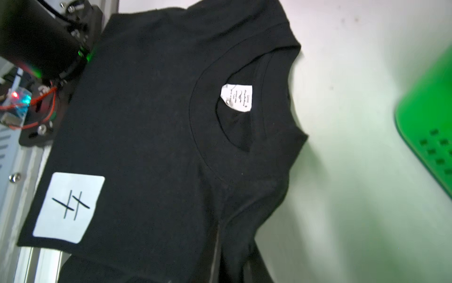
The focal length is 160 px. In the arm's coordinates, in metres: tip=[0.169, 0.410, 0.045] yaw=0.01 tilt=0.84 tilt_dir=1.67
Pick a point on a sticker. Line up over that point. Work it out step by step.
Sticker: pixel (68, 208)
Where the gripper would land: (231, 226)
Offset right in the picture ≈ -0.141 m
Offset up in the picture ≈ 0.010 m
Picture right, in the arm's axes = (cos(yaw), sin(yaw)) = (cos(0.01), sin(0.01)) = (1.000, 0.010)
Picture up, in the arm's axes = (-sin(yaw), cos(yaw)) = (-0.010, 1.000)
Move = offset right × picture right + offset up × picture up = -0.141 × (1.000, 0.010) + 0.010 × (-0.010, 1.000) = (-0.141, 0.009) m
Target = tip + move = (0.169, 0.410) + (-0.141, 0.009) = (0.028, 0.419) m
Distance to move = √((-0.141)² + 0.009²) = 0.141 m
Lined up before the move (within 0.02 m)? 0.141 ≥ 0.02, so no
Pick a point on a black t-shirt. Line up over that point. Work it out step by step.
Black t-shirt: pixel (193, 161)
Where the gripper would land: (231, 226)
Offset right in the picture ≈ -0.034 m
Offset up in the picture ≈ 0.046 m
Picture right, in the arm's axes = (cos(yaw), sin(yaw)) = (cos(0.01), sin(0.01)) = (1.000, 0.010)
Picture up, in the arm's axes = (-sin(yaw), cos(yaw)) = (-0.010, 1.000)
Move = offset right × picture right + offset up × picture up = -0.034 × (1.000, 0.010) + 0.046 × (-0.010, 1.000) = (-0.034, 0.046) m
Target = tip + move = (0.169, 0.410) + (-0.034, 0.046) = (0.135, 0.456) m
Distance to move = √((-0.034)² + 0.046²) = 0.057 m
Lined up before the move (within 0.02 m)? 0.057 ≥ 0.02, so no
